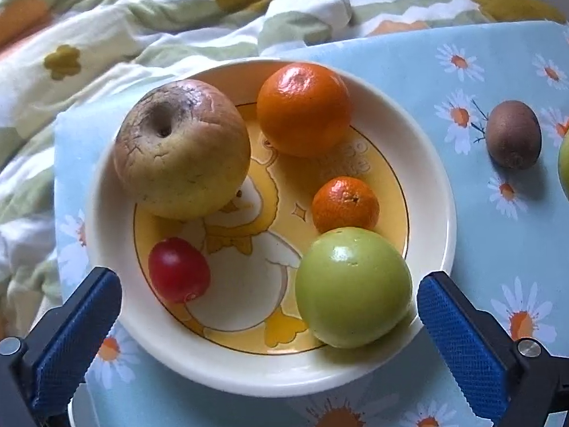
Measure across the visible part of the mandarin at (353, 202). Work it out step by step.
Physical span ≈ 3.5 cm
Opposite edges: (311, 206), (377, 201)
Span in the image = √((377 − 311)² + (206 − 201)²) = 66 px
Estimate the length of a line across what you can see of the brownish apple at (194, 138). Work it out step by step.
Physical span ≈ 6.7 cm
Opposite edges: (139, 205), (228, 98)
Span in the image = √((228 − 139)² + (205 − 98)²) = 139 px
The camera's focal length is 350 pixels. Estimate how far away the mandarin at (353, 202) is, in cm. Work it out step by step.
Distance from the camera = focal length × physical span / span in the image = 350 × 3.5 / 66 = 18.6 cm
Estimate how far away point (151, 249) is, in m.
0.19
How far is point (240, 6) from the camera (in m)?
0.60
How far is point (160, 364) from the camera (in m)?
0.16
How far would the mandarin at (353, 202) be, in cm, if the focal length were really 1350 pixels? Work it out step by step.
Distance from the camera = focal length × physical span / span in the image = 1350 × 3.5 / 66 = 71.6 cm
